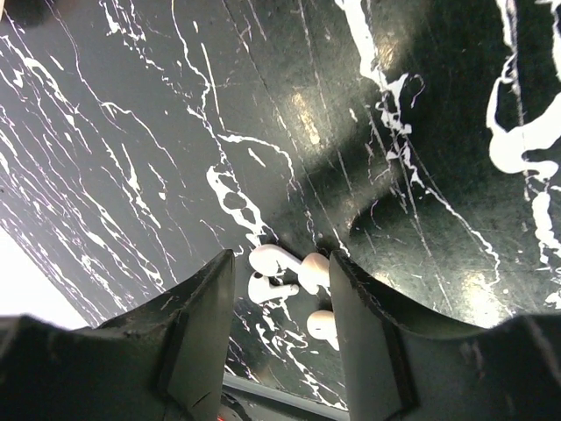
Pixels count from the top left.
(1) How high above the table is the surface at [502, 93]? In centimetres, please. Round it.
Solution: around 0 centimetres
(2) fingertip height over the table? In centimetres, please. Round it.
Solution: around 2 centimetres
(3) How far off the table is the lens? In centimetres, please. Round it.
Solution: around 11 centimetres
